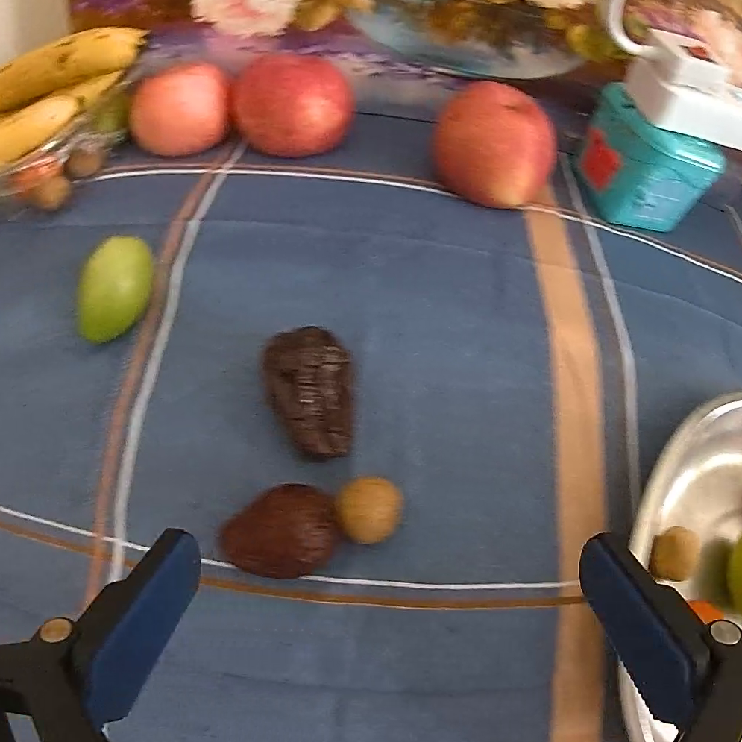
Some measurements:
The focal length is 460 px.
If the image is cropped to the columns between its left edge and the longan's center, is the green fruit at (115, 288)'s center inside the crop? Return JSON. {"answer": "yes"}
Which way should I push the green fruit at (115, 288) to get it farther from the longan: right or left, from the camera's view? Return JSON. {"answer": "left"}
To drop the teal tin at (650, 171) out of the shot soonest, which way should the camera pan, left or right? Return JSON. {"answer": "left"}
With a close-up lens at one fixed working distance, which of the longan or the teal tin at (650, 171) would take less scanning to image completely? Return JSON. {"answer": "the longan"}
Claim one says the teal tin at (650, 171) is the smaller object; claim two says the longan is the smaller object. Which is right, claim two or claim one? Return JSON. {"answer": "claim two"}
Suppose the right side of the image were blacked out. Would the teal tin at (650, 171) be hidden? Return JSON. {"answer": "yes"}
